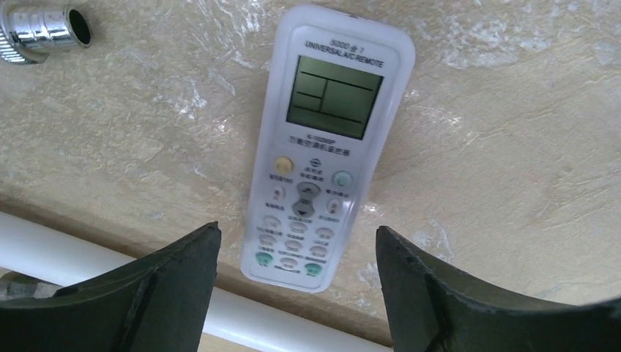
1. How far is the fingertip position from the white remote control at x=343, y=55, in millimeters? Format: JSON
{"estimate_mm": 80}
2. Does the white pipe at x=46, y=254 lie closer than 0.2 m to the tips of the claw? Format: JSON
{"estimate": true}
